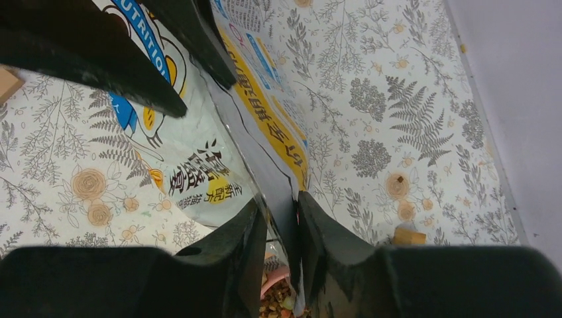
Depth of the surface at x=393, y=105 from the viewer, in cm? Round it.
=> 44 cm
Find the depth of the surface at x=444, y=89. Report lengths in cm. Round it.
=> 46 cm
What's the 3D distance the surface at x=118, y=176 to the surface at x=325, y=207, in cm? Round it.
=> 28 cm
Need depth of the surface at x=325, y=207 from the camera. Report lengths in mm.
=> 414 mm
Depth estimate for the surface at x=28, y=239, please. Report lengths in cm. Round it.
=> 35 cm
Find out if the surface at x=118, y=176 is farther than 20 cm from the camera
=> yep
